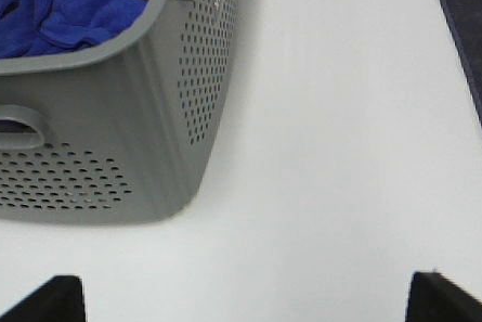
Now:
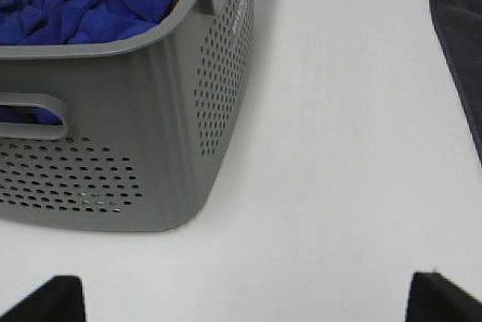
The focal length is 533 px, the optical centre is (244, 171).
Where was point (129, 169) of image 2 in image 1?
[115, 169]
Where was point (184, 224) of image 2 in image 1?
[178, 213]
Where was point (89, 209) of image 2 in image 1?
[78, 207]
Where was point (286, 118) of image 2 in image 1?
[278, 90]
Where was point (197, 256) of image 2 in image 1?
[194, 246]
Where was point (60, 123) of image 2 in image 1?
[35, 132]
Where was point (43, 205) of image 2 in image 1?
[31, 205]
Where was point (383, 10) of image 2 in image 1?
out of view
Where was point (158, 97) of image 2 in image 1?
[138, 98]
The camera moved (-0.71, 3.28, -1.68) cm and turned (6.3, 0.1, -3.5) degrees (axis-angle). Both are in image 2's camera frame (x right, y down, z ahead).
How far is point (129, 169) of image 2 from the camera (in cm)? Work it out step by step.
Same point in image 1: (115, 169)
Lens distortion: small
Without the rotation = (115, 169) rotated by (-6.3, -0.1, 3.5) degrees = (112, 220)
Disparity in y = 220 - 169 = 51 px
Pixels from centre = 220 - 171 = 49 px
Depth = (focal length × move down - pixels from centre × move ahead) / disparity = (533 × 3.28 - 49 × (-1.68)) / 51 = (1748.24 - (-82.32)) / 51 = 1830.56 / 51 = 35.9 cm
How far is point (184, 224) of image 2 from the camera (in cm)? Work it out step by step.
Same point in image 1: (178, 213)
Lens distortion: small
Without the rotation = (178, 213) rotated by (-6.3, -0.1, 3.5) degrees = (172, 268)
Disparity in y = 268 - 224 = 44 px
Pixels from centre = 268 - 171 = 97 px
Depth = (focal length × move down - pixels from centre × move ahead) / disparity = (533 × 3.28 - 97 × (-1.68)) / 44 = (1748.24 - (-162.96)) / 44 = 1911.2 / 44 = 43.4 cm
